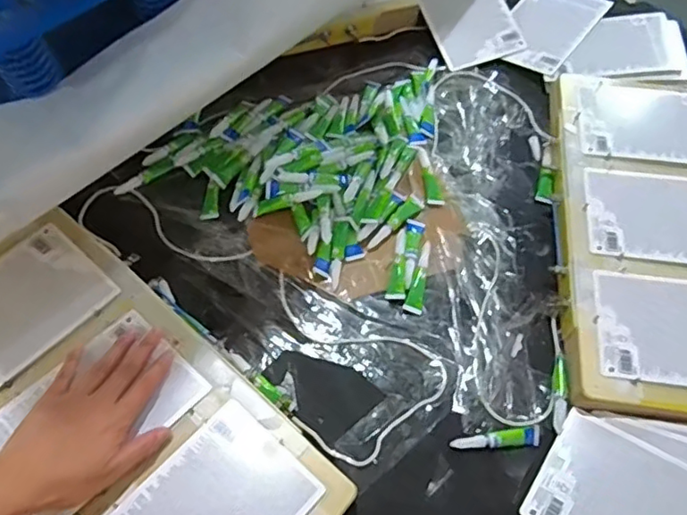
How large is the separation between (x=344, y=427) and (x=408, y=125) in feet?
1.226

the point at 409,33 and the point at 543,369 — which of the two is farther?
the point at 409,33

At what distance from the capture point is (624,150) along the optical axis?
2.230 feet

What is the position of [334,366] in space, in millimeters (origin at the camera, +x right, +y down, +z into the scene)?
(-9, 108, 579)

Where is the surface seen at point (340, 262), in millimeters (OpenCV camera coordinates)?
(-3, 6, 624)

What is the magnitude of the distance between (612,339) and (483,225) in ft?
0.604

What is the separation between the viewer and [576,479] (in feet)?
1.716

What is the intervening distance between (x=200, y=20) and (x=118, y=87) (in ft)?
0.331

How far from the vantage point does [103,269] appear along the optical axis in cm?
57.0

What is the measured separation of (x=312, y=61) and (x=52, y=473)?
0.579 meters

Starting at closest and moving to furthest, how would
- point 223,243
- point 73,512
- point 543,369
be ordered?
point 73,512 → point 543,369 → point 223,243

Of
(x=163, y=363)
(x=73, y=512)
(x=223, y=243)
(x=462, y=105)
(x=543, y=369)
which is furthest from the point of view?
(x=462, y=105)

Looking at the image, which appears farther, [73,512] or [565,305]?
[565,305]

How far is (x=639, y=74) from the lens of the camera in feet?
2.484

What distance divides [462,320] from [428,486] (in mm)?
171

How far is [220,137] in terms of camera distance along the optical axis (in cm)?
70.4

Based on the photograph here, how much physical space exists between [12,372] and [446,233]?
0.450 meters

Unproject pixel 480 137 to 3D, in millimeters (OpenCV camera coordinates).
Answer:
(170, -149, 740)

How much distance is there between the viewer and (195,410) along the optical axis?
0.511 metres

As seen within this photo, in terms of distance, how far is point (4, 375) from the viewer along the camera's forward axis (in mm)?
514

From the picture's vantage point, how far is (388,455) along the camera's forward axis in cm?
53.5

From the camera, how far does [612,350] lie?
55.6 cm
